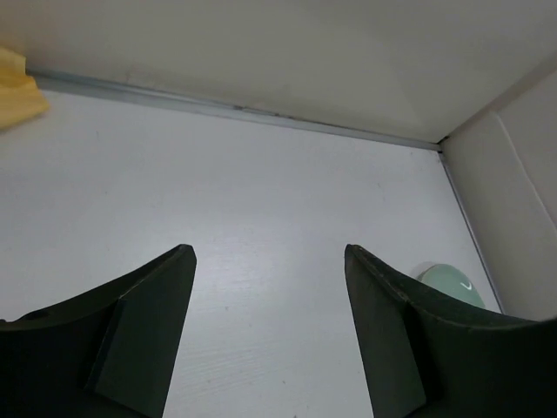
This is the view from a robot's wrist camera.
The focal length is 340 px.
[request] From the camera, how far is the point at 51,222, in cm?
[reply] About 41.5 centimetres from the camera.
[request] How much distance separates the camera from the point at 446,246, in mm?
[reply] The camera is 769 millimetres from the point at 446,246.
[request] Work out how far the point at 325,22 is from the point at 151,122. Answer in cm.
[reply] Approximately 30.9 centimetres.
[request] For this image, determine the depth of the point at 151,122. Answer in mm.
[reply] Somewhere near 538 millimetres.
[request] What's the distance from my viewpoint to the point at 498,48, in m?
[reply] The point at 498,48 sits about 0.646 metres away.
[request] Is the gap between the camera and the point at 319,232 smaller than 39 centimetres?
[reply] no
